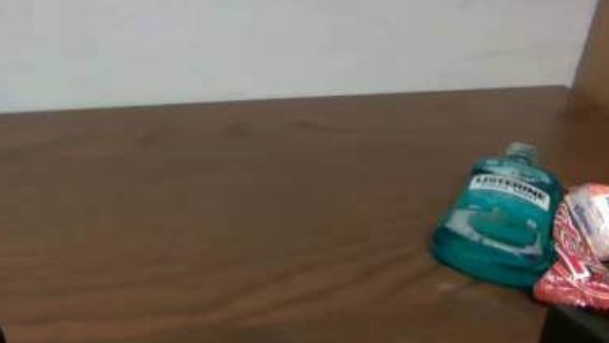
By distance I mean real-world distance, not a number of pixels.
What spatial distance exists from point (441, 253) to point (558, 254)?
74 mm

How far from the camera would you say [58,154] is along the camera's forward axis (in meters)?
0.49

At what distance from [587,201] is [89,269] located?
36.5 centimetres

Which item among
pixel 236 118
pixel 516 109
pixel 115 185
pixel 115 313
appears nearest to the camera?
pixel 115 313

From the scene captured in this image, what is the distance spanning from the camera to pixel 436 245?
15.29 inches

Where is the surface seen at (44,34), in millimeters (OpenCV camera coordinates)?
(-266, -140, 513)

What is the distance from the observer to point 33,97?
1.781 ft

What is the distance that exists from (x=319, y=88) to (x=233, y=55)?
0.354 feet

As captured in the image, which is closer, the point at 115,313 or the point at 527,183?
the point at 115,313

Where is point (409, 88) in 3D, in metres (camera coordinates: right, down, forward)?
(0.124, -0.100, 0.641)

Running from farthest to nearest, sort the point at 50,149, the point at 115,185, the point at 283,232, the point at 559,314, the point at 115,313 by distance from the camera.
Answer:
the point at 50,149 → the point at 115,185 → the point at 283,232 → the point at 115,313 → the point at 559,314

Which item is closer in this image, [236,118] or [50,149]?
[50,149]

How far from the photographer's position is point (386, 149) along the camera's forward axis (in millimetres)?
534

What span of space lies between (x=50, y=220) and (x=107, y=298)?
4.16 inches

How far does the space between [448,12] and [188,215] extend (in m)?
0.38

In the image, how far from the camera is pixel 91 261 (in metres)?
0.36

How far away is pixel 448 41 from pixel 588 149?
0.19m

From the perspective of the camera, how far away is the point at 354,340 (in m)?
0.32

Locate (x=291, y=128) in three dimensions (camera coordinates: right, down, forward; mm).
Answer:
(-15, -46, 563)

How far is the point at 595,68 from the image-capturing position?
65.3 cm

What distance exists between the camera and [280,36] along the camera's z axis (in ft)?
1.87

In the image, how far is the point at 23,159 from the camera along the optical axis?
0.47m

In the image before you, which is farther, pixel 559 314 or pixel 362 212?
pixel 362 212
